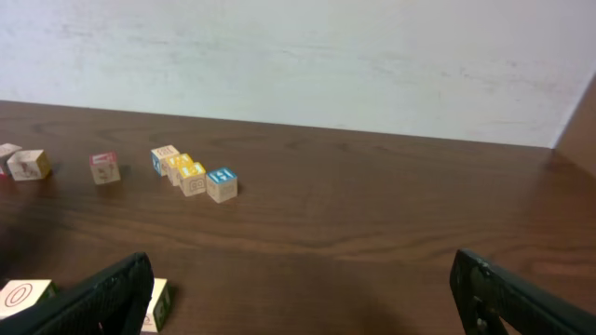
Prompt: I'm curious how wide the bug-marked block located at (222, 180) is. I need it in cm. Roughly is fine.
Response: roughly 4 centimeters

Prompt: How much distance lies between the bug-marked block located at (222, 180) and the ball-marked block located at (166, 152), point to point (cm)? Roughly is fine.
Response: I'd say 11 centimeters.

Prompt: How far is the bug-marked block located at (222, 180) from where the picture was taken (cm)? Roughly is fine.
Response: The bug-marked block located at (222, 180) sits about 38 centimeters away.

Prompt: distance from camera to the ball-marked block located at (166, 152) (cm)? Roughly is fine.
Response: That's 42 centimeters.

